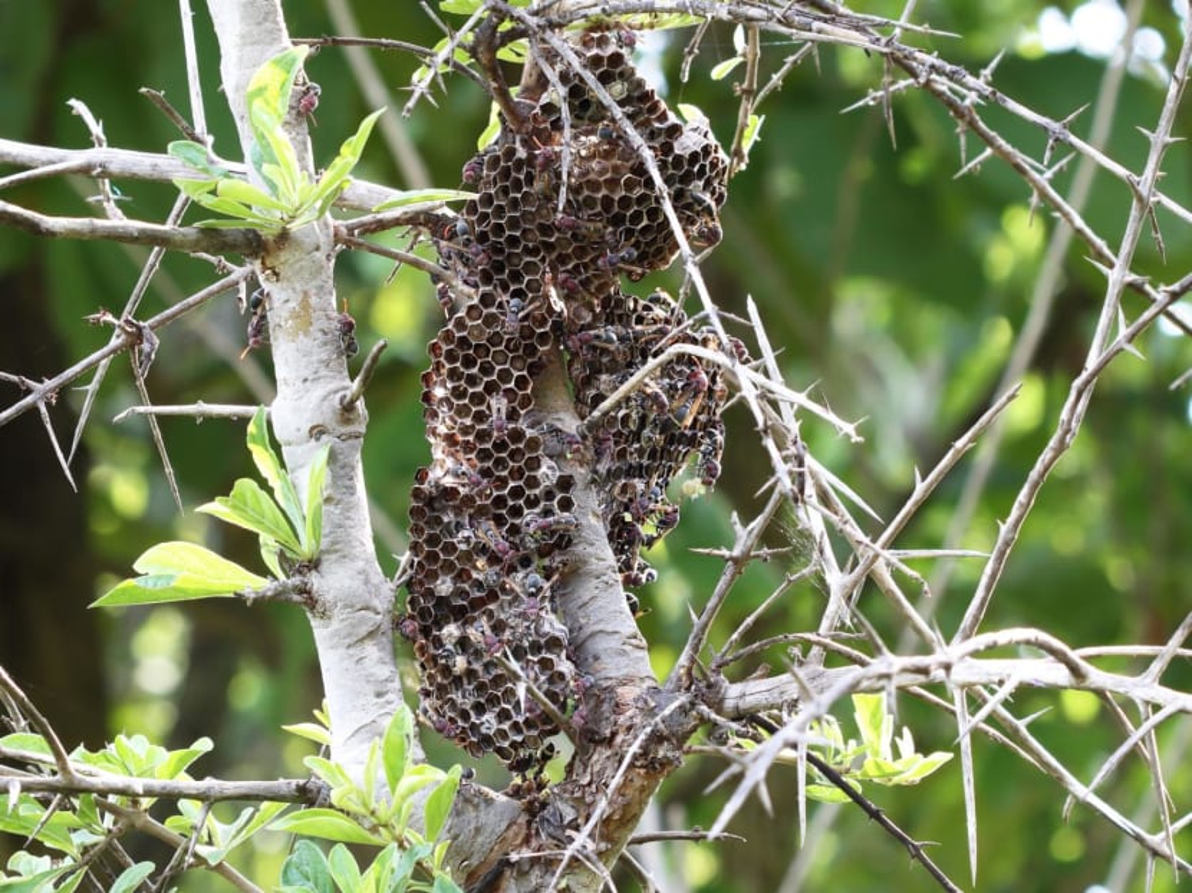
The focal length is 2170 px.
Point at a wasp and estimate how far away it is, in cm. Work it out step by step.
Pixel: (257, 322)
Edges: (247, 355), (262, 289)
Span in the image = sqrt((262 - 247)**2 + (355 - 289)**2) = 68 px
Real span ~ 1.6 cm
Depth = focal length * real span / span in the image = 2170 * 1.6 / 68 = 51.1 cm
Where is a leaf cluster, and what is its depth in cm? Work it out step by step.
Pixel: (247, 513)
Edges: (92, 605), (325, 473)
Span in the image = sqrt((325 - 92)**2 + (605 - 473)**2) = 268 px
Real span ~ 5.8 cm
Depth = focal length * real span / span in the image = 2170 * 5.8 / 268 = 47.0 cm
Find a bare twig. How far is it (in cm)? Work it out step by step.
Pixel: (191, 411)
Edges: (112, 417), (256, 411)
Span in the image = sqrt((256 - 112)**2 + (417 - 411)**2) = 144 px
Real span ~ 3.3 cm
Depth = focal length * real span / span in the image = 2170 * 3.3 / 144 = 49.7 cm
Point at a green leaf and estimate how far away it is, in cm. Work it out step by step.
Pixel: (180, 577)
Edges: (92, 602), (267, 580)
Span in the image = sqrt((267 - 92)**2 + (602 - 580)**2) = 176 px
Real span ~ 3.7 cm
Depth = focal length * real span / span in the image = 2170 * 3.7 / 176 = 45.6 cm
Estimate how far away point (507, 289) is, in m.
0.495
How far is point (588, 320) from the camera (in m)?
0.500
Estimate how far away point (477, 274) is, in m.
0.496
